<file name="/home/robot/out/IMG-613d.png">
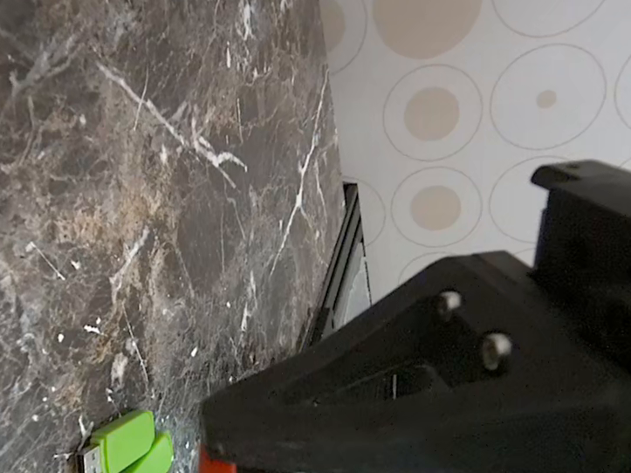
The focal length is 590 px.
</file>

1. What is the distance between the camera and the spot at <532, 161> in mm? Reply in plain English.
The picture puts the spot at <532, 161> at a depth of 733 mm.
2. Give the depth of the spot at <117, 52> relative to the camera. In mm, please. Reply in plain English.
The distance between the lens and the spot at <117, 52> is 267 mm.
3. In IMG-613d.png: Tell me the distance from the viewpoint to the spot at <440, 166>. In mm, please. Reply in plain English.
The distance from the camera to the spot at <440, 166> comes out to 753 mm.
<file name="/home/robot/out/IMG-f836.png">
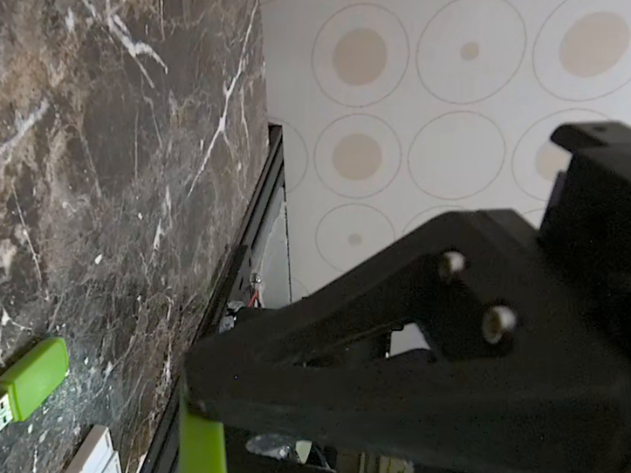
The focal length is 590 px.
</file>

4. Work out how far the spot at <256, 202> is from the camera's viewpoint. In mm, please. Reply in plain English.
The z-distance from the camera to the spot at <256, 202> is 637 mm.
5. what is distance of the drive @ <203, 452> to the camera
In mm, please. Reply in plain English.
The drive @ <203, 452> has a depth from the camera of 107 mm.
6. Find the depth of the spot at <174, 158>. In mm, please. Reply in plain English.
The estimated depth of the spot at <174, 158> from the camera is 396 mm.
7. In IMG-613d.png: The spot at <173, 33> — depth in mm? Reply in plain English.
The camera is separated from the spot at <173, 33> by 319 mm.
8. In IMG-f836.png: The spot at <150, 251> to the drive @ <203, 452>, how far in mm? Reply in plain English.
Straight-line distance, the spot at <150, 251> to the drive @ <203, 452>: 266 mm.
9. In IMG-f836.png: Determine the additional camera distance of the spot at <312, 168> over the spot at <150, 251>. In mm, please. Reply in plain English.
Behind the spot at <150, 251>, at a greater camera distance, sits the spot at <312, 168>, by 417 mm.
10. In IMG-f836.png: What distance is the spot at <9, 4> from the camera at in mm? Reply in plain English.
The distance between the lens and the spot at <9, 4> is 218 mm.
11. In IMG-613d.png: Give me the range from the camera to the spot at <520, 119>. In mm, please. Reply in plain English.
Measured from the camera, the spot at <520, 119> is 712 mm away.
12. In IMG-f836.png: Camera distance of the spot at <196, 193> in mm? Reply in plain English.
The estimated depth of the spot at <196, 193> from the camera is 446 mm.
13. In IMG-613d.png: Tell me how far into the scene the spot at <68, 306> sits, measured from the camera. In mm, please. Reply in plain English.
The spot at <68, 306> appears at a camera distance of 220 mm.
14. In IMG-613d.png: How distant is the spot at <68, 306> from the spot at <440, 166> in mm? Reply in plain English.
The actual distance between the spot at <440, 166> and the spot at <68, 306> is close to 591 mm.
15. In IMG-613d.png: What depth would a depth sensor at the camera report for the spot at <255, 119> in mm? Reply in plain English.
The z-distance from the camera to the spot at <255, 119> is 436 mm.
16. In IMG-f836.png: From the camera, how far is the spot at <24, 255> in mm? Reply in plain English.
The spot at <24, 255> sits 226 mm from the camera.
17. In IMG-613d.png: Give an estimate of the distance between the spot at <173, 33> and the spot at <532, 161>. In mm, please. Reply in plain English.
The distance of the spot at <173, 33> from the spot at <532, 161> is about 516 mm.
